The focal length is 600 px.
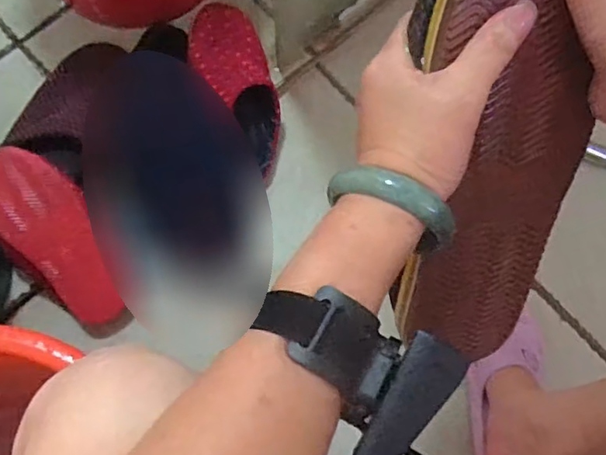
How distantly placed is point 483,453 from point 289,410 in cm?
57.6

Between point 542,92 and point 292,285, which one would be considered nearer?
point 292,285

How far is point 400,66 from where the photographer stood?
0.303 metres

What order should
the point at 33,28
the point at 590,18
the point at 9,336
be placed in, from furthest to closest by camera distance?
the point at 33,28
the point at 9,336
the point at 590,18

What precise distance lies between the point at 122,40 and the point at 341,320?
781 mm

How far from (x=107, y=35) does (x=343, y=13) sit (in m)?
0.360

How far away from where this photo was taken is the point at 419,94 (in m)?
0.288

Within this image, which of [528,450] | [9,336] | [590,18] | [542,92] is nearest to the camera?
[590,18]

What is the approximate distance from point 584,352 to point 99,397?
701mm

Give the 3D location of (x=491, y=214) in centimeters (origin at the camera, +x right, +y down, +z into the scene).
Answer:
(11.3, -0.8, 35.6)

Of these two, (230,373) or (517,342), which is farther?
(517,342)

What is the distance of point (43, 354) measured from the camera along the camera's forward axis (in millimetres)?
477

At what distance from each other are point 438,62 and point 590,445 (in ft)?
1.482

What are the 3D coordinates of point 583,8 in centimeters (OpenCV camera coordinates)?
(13.7, -10.6, 28.7)

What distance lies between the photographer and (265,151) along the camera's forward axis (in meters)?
0.812

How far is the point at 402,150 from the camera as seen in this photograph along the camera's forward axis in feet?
0.934

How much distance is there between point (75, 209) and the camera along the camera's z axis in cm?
73.5

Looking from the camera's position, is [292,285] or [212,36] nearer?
[292,285]

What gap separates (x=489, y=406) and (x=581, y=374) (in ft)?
0.577

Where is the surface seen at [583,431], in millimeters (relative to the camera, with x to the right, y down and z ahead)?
(272, 197, 577)

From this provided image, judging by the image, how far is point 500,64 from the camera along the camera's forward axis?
284 millimetres

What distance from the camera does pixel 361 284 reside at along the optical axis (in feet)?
0.891

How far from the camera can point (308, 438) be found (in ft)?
0.784
